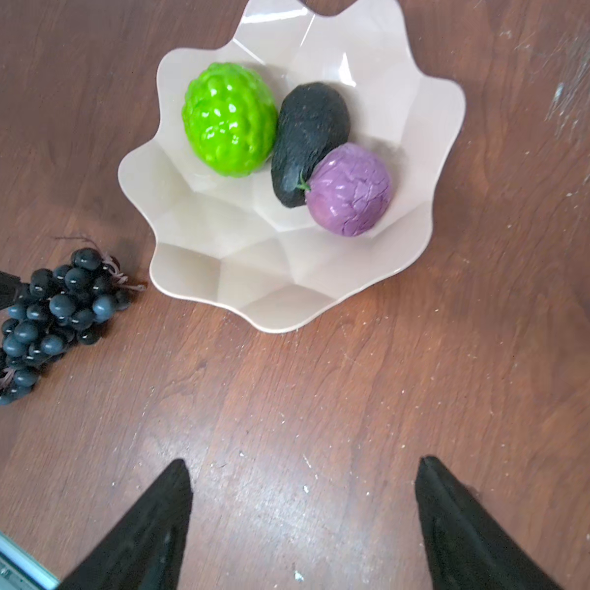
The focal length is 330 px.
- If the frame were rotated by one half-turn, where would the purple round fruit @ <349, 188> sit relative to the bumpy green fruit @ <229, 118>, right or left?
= left
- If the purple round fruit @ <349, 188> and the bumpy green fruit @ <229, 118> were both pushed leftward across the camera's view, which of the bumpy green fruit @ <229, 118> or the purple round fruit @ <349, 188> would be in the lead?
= the bumpy green fruit
